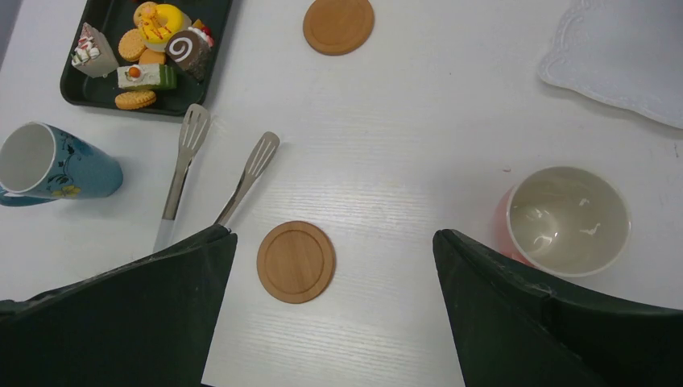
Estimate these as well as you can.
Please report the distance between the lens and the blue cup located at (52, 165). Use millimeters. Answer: 363mm
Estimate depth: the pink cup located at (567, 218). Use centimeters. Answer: 30.1cm
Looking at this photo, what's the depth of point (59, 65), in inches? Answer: 20.9in
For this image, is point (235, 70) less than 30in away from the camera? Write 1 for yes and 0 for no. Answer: 1
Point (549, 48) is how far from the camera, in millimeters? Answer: 372mm
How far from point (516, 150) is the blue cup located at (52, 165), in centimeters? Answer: 48.8cm
